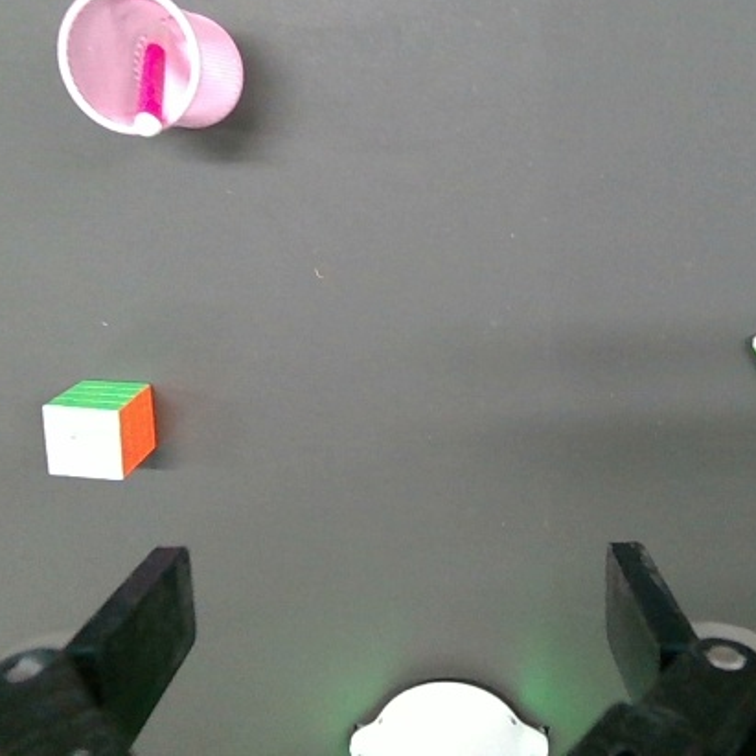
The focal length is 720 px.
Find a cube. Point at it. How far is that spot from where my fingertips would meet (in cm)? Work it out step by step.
Where the fingertips would meet: pixel (402, 592), depth ~ 16.4 cm
Cube: pixel (100, 425), depth ~ 54.5 cm
Forward = object depth - fingertip depth = 54.5 - 16.4 = 38.1 cm
Right of the fingertips ~ -25.6 cm
Down from the fingertips ~ 1.7 cm
Straight-line distance = sqrt(forward**2 + right**2 + down**2) = sqrt(38.1**2 + (-25.6)**2 + 1.7**2) = 45.9 cm
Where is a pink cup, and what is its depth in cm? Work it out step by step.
Position in the image: (116, 19)
Edges: (61, 24), (232, 109)
Apparent span = sqrt((232 - 61)**2 + (109 - 24)**2) = 191 px
Real span ~ 12.0 cm
Depth = focal length * real span / apparent span = 720 * 12.0 / 191 = 45.2 cm
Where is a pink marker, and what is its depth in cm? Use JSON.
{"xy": [149, 116], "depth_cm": 43.1}
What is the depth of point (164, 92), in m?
0.505
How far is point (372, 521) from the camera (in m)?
0.622
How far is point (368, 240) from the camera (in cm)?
55.7
